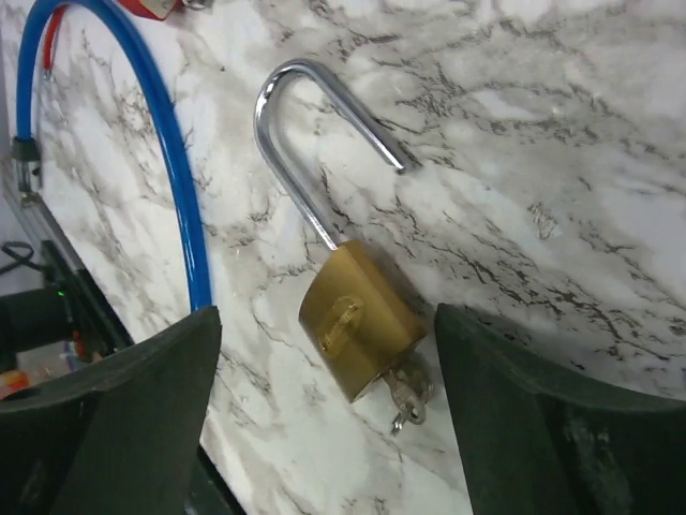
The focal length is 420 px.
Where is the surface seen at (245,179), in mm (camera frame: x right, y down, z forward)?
(-52, -41, 217)

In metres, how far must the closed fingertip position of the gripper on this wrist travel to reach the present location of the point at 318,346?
0.030

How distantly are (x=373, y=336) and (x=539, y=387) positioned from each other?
0.080m

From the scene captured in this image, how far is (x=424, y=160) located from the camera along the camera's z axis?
0.147 m

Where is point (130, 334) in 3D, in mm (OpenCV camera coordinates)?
(-194, 67, 377)

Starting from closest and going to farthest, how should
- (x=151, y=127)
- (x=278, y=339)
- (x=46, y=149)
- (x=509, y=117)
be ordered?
(x=509, y=117) < (x=278, y=339) < (x=151, y=127) < (x=46, y=149)

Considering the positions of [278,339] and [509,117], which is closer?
[509,117]

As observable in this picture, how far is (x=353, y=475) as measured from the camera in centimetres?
20.6

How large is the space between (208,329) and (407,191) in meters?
0.083

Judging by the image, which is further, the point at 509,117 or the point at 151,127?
the point at 151,127

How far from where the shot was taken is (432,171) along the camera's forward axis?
0.146 metres

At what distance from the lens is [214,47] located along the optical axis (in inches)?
8.44

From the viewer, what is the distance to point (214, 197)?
0.240 meters

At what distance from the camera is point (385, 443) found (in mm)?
186

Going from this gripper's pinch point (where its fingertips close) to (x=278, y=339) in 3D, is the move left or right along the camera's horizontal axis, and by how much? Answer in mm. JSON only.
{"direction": "left", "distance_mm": 30}

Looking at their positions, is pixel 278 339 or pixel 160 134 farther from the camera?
pixel 160 134

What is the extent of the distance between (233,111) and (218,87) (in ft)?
0.057

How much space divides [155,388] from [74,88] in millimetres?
379

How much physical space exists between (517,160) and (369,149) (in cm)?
5.7

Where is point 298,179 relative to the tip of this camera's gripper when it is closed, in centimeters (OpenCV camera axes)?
(-1.5, -5.6, 4.2)

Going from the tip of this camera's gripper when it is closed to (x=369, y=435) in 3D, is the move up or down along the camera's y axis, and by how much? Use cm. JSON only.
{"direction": "down", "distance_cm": 6.1}

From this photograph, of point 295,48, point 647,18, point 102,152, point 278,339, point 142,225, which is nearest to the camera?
point 647,18

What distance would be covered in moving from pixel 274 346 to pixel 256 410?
54 millimetres

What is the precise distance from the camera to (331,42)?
164 millimetres

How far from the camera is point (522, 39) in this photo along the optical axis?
11.9 cm

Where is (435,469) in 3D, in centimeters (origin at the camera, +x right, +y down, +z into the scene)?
(2.3, 5.2, 10.5)

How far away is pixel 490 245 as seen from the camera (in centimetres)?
13.7
